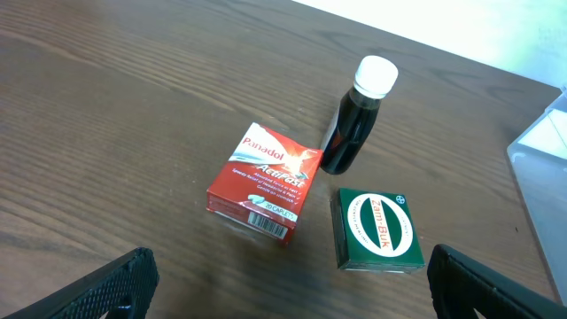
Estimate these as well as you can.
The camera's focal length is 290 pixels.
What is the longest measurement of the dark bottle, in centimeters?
11.4
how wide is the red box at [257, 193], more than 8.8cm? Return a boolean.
False
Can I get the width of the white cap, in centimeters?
2.9
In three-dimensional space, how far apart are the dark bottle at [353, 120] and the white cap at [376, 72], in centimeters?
4.2
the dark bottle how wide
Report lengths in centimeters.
3.3
